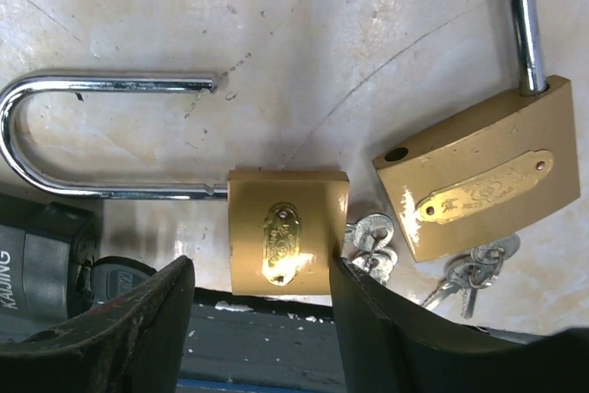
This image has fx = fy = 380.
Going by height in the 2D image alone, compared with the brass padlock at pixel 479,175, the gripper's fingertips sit lower.
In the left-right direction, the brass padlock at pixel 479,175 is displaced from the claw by 3.0 in right.
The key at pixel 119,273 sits 2.3 in from the gripper's fingertips.
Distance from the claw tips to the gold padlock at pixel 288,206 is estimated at 1.1 in.
